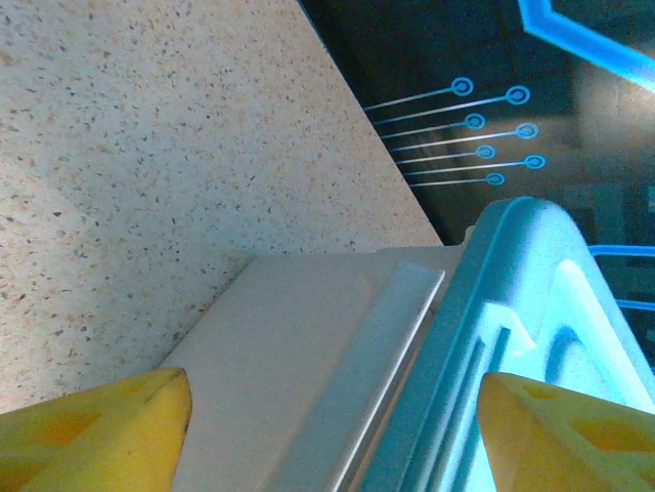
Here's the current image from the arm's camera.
closer one? the lid @ 532,297 / point 37,190
Answer in a sentence.
It looks like the lid @ 532,297 is nearer.

closer one? point 530,155 / point 431,227
Answer in a sentence.
It looks like point 530,155 is nearer.

closer one? point 169,363 / point 296,364
Answer in a sentence.
It looks like point 296,364 is nearer.

closer one? point 210,259 / point 496,123
Answer in a sentence.
It looks like point 210,259 is nearer.

